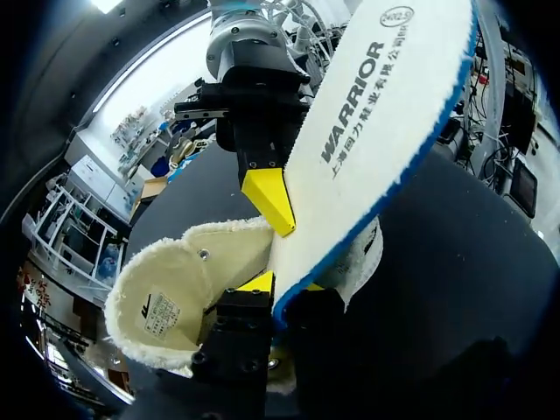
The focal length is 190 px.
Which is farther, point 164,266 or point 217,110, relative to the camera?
point 217,110

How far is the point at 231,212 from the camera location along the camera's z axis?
26.9cm

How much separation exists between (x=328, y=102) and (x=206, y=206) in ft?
0.969

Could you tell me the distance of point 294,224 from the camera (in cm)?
9.8

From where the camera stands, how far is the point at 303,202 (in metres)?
0.089

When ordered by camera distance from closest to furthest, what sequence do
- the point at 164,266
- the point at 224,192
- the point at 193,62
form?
the point at 164,266, the point at 224,192, the point at 193,62

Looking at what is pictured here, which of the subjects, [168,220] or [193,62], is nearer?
[168,220]

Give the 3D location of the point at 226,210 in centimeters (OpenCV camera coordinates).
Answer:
(-8.6, 0.8, 27.8)

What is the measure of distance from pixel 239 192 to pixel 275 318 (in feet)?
0.771

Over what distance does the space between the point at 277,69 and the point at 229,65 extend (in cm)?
3.8

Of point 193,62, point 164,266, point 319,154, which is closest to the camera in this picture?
point 319,154

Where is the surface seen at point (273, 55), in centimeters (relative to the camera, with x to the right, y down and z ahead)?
(-0.8, -13.5, 12.6)

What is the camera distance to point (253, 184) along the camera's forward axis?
4.08 inches

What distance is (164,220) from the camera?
379 millimetres

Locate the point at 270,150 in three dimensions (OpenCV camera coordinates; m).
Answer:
(-0.007, -0.035, 0.114)

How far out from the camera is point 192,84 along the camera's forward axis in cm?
324.5

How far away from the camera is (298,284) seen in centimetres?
7.4

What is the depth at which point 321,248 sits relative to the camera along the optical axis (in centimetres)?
6.8

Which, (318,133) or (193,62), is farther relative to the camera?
(193,62)

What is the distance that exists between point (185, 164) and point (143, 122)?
151.51 inches

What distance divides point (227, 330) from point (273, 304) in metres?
0.027

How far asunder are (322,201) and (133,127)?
16.414ft

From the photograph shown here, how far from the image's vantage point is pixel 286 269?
92 mm
